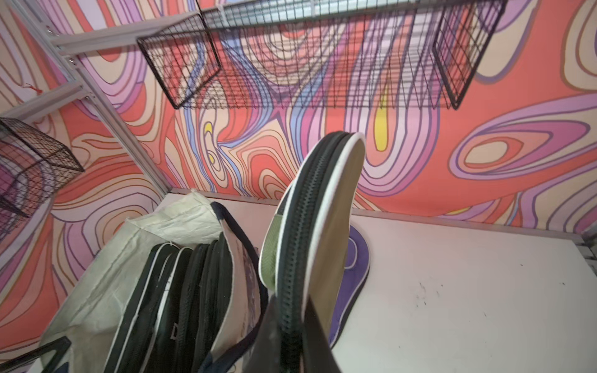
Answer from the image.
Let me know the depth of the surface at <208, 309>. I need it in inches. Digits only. 12.4
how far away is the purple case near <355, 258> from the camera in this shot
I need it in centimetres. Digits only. 48.9
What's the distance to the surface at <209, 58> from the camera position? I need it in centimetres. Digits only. 45.0
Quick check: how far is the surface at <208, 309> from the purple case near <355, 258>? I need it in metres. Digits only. 0.327
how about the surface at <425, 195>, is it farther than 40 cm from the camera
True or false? true
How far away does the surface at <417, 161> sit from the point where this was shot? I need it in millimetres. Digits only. 469
